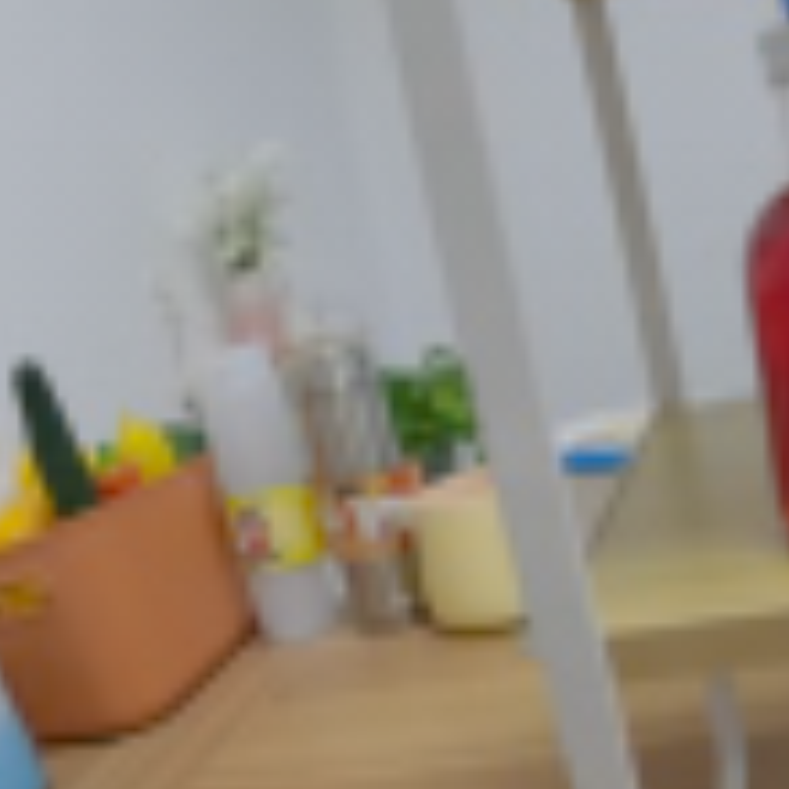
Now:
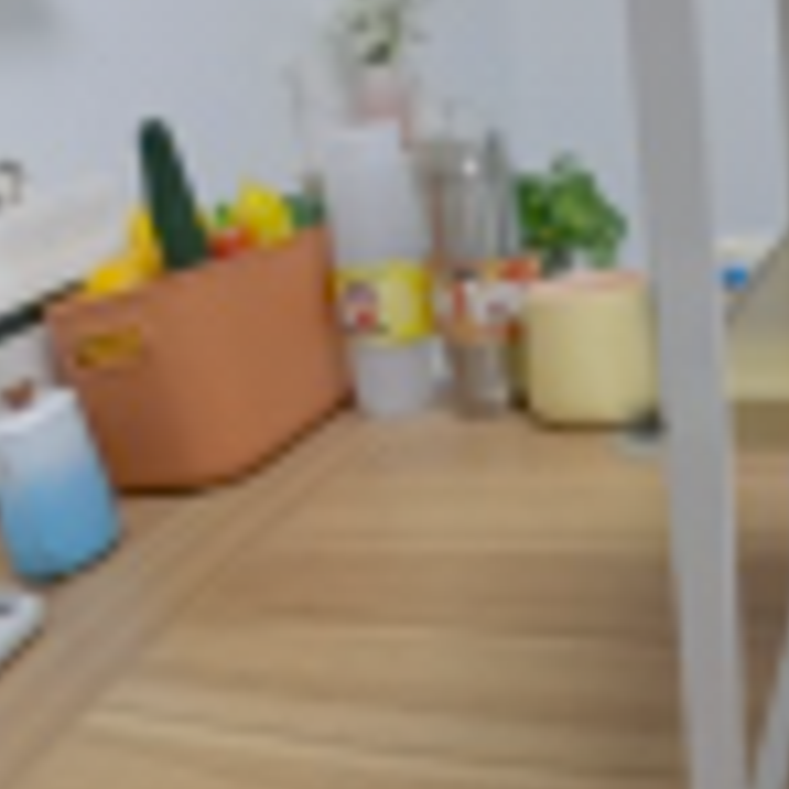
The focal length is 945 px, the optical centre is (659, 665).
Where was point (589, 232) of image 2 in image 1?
[467, 425]
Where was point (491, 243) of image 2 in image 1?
[371, 456]
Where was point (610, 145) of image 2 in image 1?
[481, 328]
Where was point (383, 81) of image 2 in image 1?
[251, 291]
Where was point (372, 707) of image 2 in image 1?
out of view
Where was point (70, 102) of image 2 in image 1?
out of view
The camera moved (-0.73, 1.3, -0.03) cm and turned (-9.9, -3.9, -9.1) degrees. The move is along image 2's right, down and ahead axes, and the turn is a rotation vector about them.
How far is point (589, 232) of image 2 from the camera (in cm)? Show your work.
Same point in image 1: (467, 425)
Lens distortion: too large to triangulate
Depth ~ 124.5 cm
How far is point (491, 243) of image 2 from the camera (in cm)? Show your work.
Same point in image 1: (371, 456)
Lens distortion: too large to triangulate
Depth ~ 57.1 cm
